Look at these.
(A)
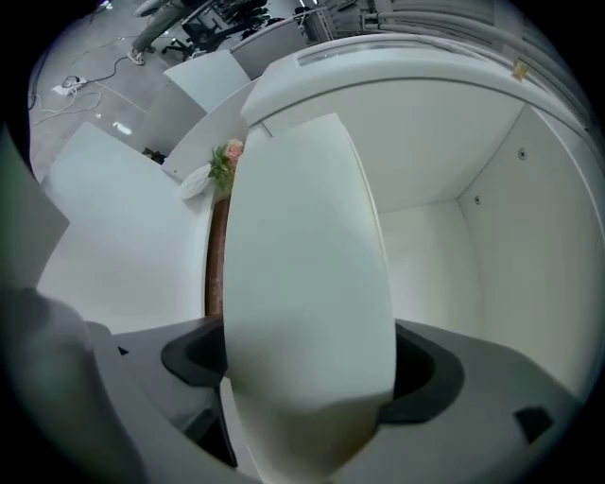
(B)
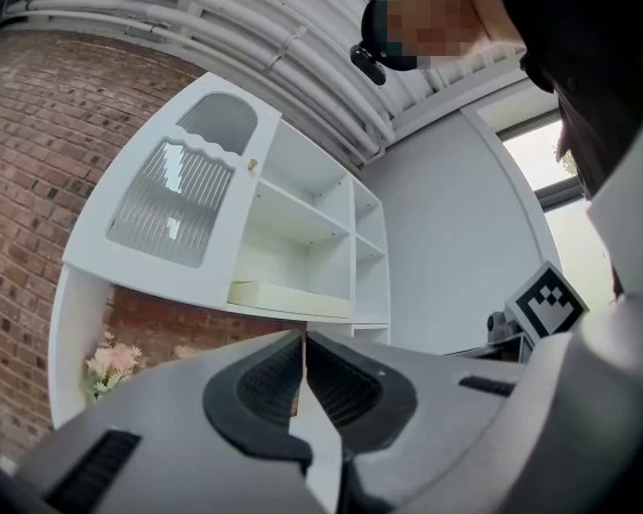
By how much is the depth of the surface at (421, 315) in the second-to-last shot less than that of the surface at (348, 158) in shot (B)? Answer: 134.2 centimetres
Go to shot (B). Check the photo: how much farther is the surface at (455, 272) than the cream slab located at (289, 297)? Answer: 49.2 centimetres
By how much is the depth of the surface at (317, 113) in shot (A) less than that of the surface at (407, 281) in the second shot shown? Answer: 98.2 centimetres
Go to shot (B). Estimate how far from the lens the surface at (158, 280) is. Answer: 21.1 centimetres
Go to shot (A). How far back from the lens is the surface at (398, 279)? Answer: 23.7 centimetres
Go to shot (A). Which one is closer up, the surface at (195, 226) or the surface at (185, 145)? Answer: the surface at (185, 145)
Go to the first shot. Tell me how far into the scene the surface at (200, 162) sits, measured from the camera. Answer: 41.3 centimetres
